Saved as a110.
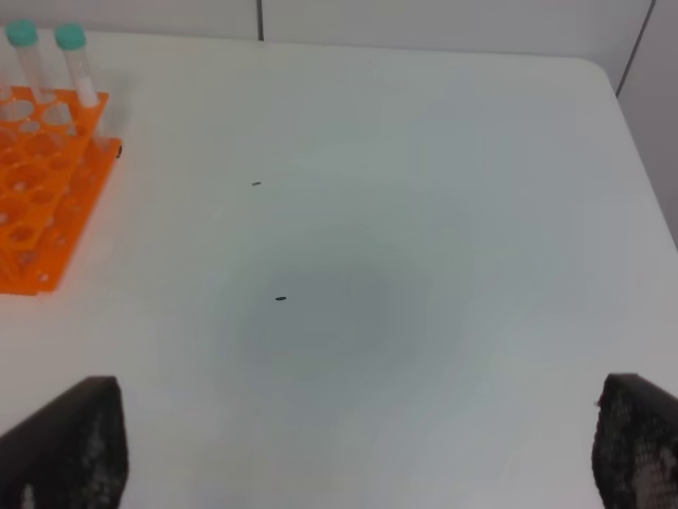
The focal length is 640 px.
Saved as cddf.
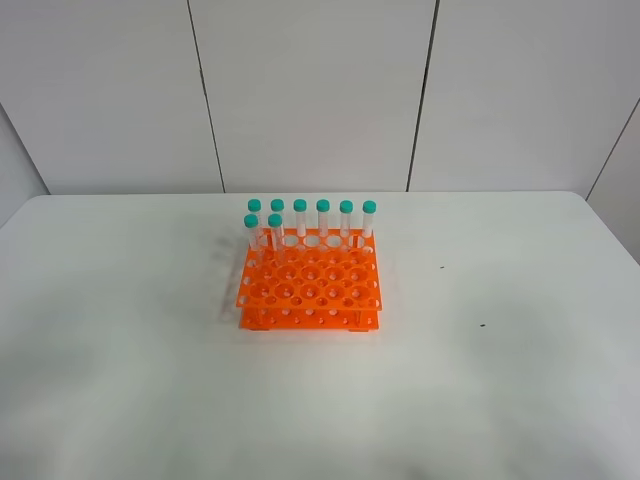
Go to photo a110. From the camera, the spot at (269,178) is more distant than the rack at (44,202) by 9 cm.
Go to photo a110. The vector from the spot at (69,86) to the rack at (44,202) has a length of 22 cm.
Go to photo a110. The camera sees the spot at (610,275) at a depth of 50 cm.
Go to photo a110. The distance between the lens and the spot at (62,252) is 48 cm.
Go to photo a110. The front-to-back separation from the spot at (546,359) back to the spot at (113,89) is 18 cm.
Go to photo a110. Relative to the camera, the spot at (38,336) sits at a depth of 45 cm.
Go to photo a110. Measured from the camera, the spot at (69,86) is 64 cm away.
